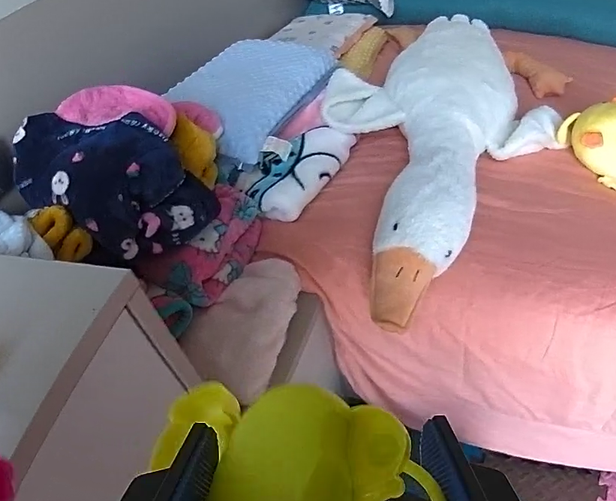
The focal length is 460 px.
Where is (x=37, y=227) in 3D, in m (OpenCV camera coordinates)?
(-0.347, -0.040, 0.522)

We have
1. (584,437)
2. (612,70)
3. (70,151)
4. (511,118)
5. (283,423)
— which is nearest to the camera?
(283,423)

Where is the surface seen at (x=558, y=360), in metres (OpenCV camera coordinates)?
(0.370, 0.152, 0.594)

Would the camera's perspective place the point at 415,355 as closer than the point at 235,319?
No

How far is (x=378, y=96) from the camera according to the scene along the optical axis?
88.7 centimetres

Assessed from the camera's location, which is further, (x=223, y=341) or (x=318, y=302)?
(x=318, y=302)

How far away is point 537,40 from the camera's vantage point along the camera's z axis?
1.299 metres

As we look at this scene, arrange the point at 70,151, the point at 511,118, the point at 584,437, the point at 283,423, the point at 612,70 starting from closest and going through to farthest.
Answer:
the point at 283,423 → the point at 70,151 → the point at 584,437 → the point at 511,118 → the point at 612,70

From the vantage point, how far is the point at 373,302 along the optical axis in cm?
60.8

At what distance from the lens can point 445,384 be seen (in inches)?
28.10

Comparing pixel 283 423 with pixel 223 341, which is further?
pixel 223 341

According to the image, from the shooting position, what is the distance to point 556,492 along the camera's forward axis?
29.14 inches

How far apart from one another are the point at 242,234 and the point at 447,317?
33.5 cm

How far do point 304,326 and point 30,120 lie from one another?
1.755ft

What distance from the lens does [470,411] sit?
2.427 feet

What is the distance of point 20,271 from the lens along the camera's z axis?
1.193ft

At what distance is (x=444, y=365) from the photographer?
68.7cm

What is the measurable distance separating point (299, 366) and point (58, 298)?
401 mm

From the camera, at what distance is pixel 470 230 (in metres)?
0.674

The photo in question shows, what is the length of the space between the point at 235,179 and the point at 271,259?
0.598 feet

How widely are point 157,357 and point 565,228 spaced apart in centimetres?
62.6

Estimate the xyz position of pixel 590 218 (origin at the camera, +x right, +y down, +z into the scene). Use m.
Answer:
(0.466, -0.067, 0.666)

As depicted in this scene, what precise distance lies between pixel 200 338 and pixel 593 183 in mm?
730
